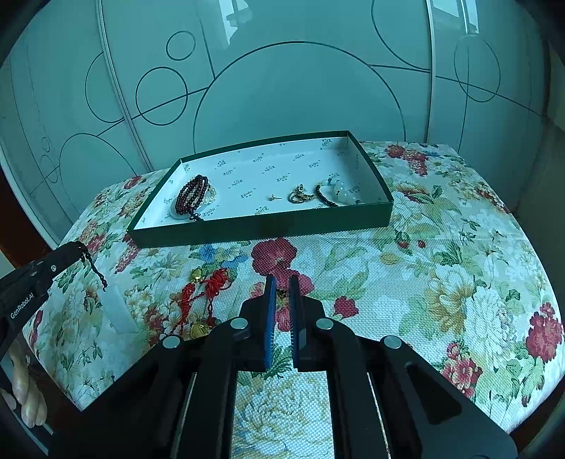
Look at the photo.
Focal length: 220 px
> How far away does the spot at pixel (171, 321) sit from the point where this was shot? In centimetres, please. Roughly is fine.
18 cm
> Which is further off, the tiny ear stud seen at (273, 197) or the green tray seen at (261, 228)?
the tiny ear stud
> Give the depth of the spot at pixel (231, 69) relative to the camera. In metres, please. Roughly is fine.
0.34 m
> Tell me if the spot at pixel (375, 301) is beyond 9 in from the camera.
no
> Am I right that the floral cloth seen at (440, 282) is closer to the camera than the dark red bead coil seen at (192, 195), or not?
yes
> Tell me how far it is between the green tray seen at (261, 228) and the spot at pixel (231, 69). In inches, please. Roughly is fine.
14 in
